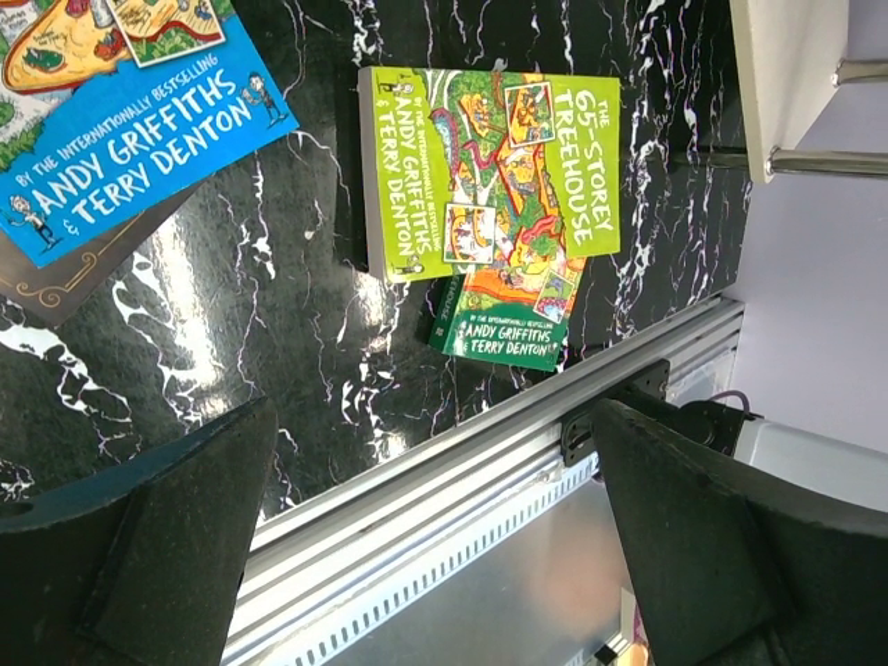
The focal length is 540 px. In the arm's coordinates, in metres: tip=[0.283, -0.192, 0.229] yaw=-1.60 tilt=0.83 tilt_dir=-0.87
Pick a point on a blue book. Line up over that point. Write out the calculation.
Blue book: at (131, 97)
Where the gripper would land: (200, 266)
Error right in the image ≈ -0.031 m
Error up in the image ≈ 0.084 m
Image right, in the arm's axes = (cos(yaw), sin(yaw)) = (cos(-1.60), sin(-1.60)) = (-0.029, -1.000)
Image up, in the arm's axes = (-sin(yaw), cos(yaw)) = (1.000, -0.029)
Move = error right · image right + error up · image up = -0.031 · (-0.029, -1.000) + 0.084 · (1.000, -0.029) = (0.085, 0.029) m
Target = tip + move = (0.283, -0.192) + (0.085, 0.029) = (0.368, -0.163) m
Length of the move = √(0.085² + 0.029²) = 0.090 m
Lined up before the move (within 0.02 m)? 0.090 ≥ 0.02, so no
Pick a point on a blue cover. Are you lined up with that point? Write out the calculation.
Blue cover: at (189, 114)
Where the gripper would land: (200, 266)
Error right in the image ≈ -0.010 m
Error up in the image ≈ 0.079 m
Image right, in the arm's axes = (cos(yaw), sin(yaw)) = (cos(-1.60), sin(-1.60)) = (-0.029, -1.000)
Image up, in the arm's axes = (-sin(yaw), cos(yaw)) = (1.000, -0.029)
Move = error right · image right + error up · image up = -0.010 · (-0.029, -1.000) + 0.079 · (1.000, -0.029) = (0.079, 0.008) m
Target = tip + move = (0.283, -0.192) + (0.079, 0.008) = (0.362, -0.184) m
Length of the move = √(0.079² + 0.008²) = 0.079 m
Lined up (within 0.02 m)? 0.079 ≥ 0.02, so no
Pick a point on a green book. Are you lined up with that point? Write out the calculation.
Green book: at (491, 167)
Where the gripper would land: (200, 266)
Error right in the image ≈ 0.184 m
Error up in the image ≈ 0.052 m
Image right, in the arm's axes = (cos(yaw), sin(yaw)) = (cos(-1.60), sin(-1.60)) = (-0.029, -1.000)
Image up, in the arm's axes = (-sin(yaw), cos(yaw)) = (1.000, -0.029)
Move = error right · image right + error up · image up = 0.184 · (-0.029, -1.000) + 0.052 · (1.000, -0.029) = (0.047, -0.186) m
Target = tip + move = (0.283, -0.192) + (0.047, -0.186) = (0.330, -0.378) m
Length of the move = √(0.047² + (-0.186)²) = 0.192 m
Lined up (within 0.02 m)? 0.192 ≥ 0.02, so no
